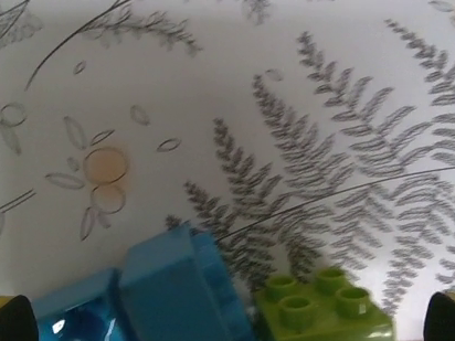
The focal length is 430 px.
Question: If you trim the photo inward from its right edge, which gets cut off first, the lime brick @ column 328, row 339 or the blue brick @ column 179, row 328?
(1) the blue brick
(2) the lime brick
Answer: (2) the lime brick

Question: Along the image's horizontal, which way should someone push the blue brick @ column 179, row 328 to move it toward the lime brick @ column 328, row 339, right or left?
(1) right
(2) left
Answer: (1) right

